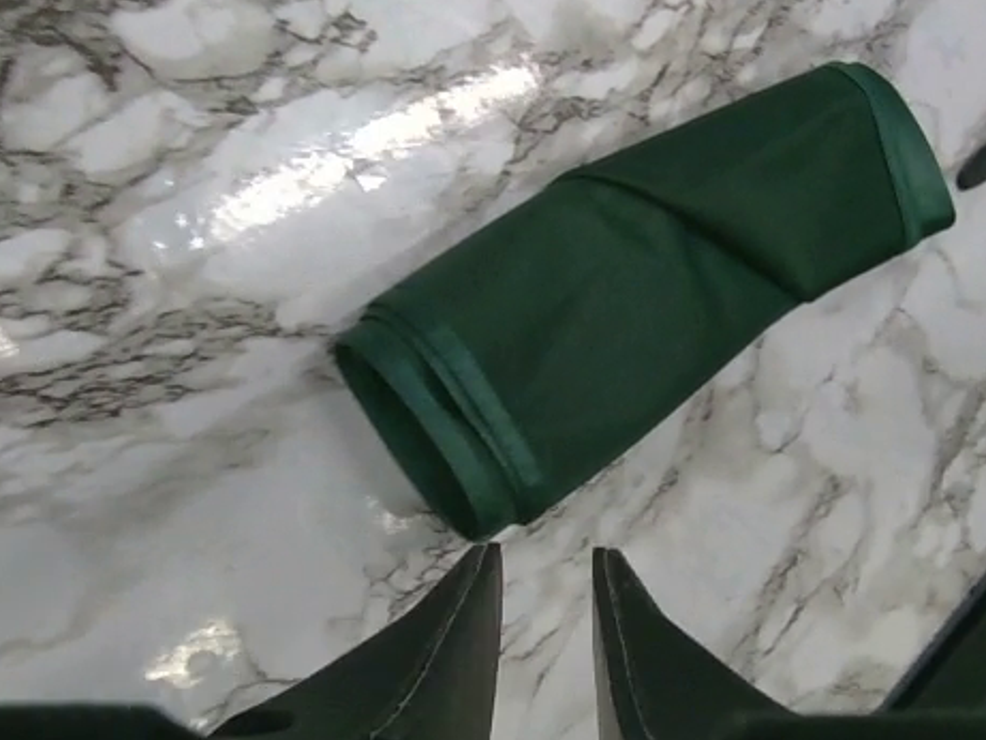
### Estimate the straight-line distance from the gripper tips to the marble. Report lengths in meters. Return JSON.
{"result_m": 0.158}

